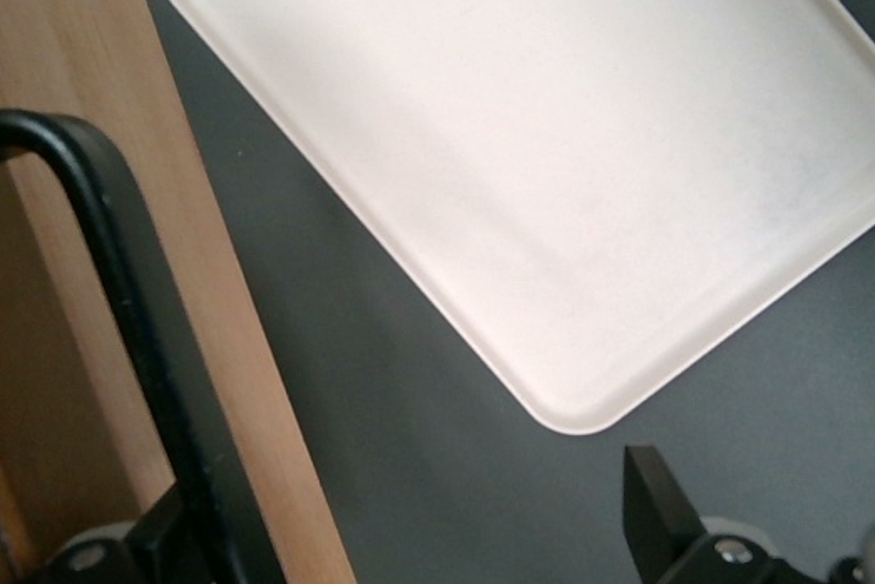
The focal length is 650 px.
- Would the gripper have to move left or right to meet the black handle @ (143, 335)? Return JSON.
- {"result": "left"}
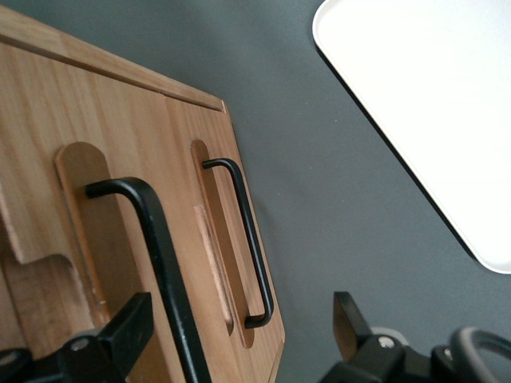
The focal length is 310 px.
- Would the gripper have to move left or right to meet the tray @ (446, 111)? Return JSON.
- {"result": "right"}
